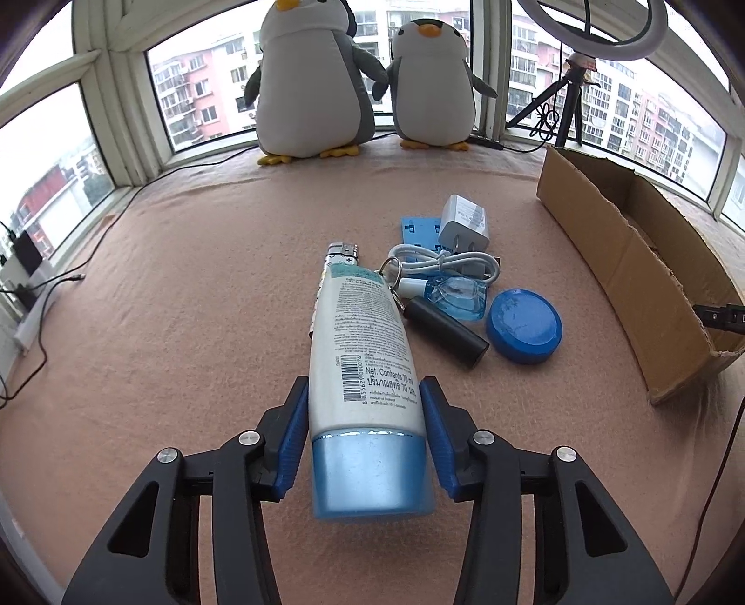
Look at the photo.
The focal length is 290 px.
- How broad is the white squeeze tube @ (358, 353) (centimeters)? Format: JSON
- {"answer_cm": 4.1}
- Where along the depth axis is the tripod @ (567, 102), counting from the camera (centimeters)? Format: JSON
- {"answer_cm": 26.5}
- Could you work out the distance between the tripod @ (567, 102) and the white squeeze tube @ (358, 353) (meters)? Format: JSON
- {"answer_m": 0.477}
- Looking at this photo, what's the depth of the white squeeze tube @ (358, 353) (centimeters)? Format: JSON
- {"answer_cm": 10.6}
